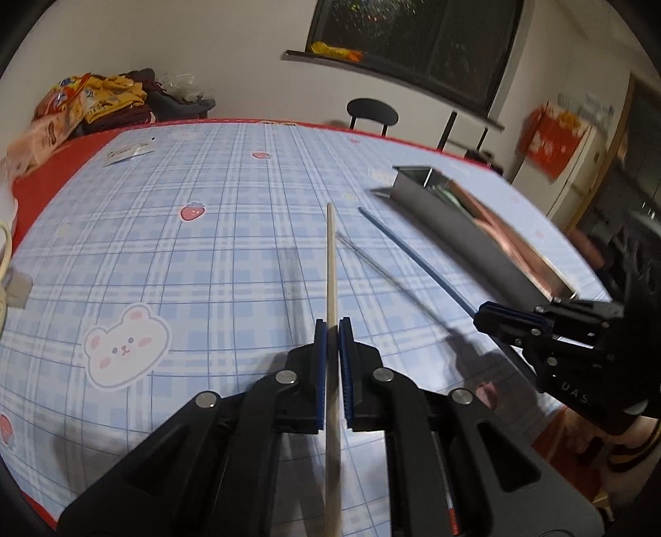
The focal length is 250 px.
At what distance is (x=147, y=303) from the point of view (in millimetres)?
137

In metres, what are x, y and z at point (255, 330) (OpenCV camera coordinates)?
(-0.046, 0.040, 0.147)

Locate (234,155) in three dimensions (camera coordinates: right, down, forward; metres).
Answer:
(-0.134, -0.153, 0.316)

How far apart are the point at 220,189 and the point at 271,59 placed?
1074 mm

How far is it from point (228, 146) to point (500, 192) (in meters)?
0.62

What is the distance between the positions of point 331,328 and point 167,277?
123 mm

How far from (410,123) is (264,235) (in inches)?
56.57

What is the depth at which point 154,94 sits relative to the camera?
1.901 feet

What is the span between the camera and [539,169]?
1334mm

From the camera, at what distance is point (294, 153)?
0.36 m

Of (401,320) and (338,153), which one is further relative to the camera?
(338,153)

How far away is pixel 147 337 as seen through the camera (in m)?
0.12

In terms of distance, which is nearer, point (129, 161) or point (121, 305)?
point (121, 305)

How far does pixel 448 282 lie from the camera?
0.717 ft

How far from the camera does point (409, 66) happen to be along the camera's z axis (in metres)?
1.11

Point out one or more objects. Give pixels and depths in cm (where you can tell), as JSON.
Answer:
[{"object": "cream wooden chopstick", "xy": [331, 264]}, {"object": "paper slip", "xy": [128, 152], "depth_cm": 27.5}]

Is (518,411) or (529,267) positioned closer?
(518,411)

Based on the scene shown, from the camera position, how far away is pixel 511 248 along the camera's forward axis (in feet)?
0.85
